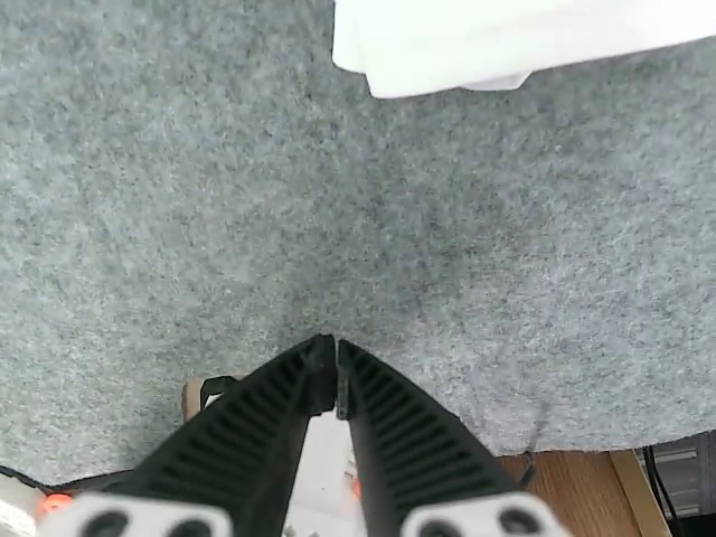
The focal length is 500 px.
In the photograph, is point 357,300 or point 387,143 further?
point 357,300

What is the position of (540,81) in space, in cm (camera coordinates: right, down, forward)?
(5.4, -5.9, 15.8)

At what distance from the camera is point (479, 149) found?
0.560 feet

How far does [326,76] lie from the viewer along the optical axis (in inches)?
6.36

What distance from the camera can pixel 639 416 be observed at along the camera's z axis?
231mm

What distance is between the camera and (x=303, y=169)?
0.587ft

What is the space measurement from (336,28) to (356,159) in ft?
0.142

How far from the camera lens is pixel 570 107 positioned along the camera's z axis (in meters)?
0.162

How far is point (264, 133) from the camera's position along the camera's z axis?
173 millimetres

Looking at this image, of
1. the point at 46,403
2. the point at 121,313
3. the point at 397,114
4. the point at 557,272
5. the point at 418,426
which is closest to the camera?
the point at 418,426

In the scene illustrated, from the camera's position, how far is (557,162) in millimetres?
171

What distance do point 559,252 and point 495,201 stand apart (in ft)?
0.109

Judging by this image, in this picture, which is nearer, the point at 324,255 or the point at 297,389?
the point at 297,389

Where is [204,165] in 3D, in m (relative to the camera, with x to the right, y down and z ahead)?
(-0.059, -0.037, 0.181)

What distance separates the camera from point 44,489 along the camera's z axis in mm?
296

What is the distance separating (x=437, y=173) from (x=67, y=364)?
198 mm

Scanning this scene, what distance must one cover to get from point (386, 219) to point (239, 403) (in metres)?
0.102
